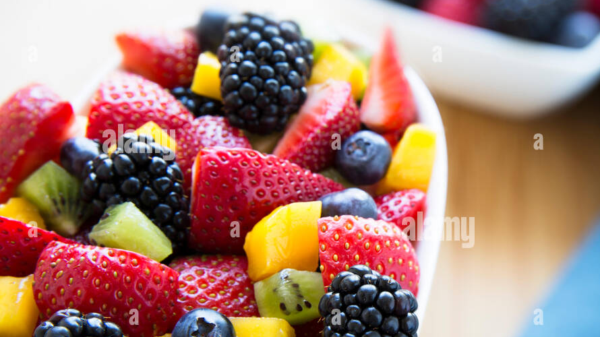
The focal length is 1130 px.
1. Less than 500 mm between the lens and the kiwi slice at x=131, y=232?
yes
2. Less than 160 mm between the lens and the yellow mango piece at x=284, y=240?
no
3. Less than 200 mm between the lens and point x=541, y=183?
no
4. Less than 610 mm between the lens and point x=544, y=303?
yes
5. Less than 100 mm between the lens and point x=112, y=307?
no
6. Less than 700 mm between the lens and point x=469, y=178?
yes
